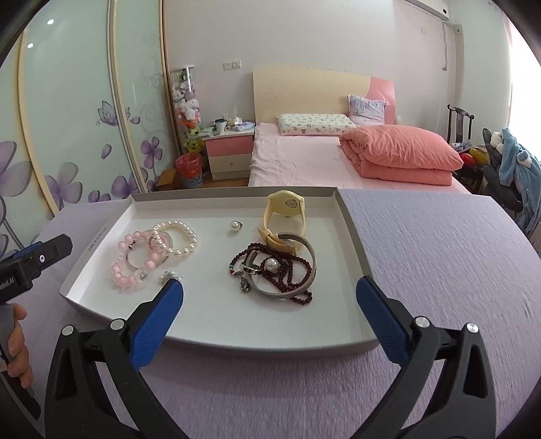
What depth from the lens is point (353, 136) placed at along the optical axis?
1087 mm

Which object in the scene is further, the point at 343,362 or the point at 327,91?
the point at 327,91

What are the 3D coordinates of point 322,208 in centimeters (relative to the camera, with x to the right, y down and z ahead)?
(7.1, -1.5, 27.7)

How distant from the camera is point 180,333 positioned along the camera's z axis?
15.0 centimetres

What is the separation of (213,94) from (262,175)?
1332mm

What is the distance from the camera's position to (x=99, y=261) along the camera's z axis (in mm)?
208

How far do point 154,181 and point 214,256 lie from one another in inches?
66.40

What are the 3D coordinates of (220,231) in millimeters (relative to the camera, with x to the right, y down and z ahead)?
(-62, 15, 256)

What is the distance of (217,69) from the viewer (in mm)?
1587

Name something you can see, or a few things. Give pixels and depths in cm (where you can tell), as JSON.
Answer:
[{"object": "pink bed", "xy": [304, 162], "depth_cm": 115.2}, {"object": "shallow white tray", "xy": [236, 341], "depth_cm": 14.7}, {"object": "yellow watch", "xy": [286, 212], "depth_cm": 26.0}, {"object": "single pearl", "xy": [233, 226], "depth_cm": 25.0}, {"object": "dark red bead necklace", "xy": [287, 270]}, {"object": "white pearl bracelet", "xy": [179, 232]}]

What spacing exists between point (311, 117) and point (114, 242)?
1.82 meters

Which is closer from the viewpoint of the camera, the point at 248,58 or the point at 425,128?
the point at 248,58

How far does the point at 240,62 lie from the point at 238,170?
109.1cm

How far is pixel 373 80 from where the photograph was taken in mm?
1576

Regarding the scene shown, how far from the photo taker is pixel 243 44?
144.3 cm

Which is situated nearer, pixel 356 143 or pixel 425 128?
pixel 356 143

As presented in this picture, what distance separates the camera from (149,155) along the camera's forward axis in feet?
4.86

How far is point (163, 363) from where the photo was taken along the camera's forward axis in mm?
126
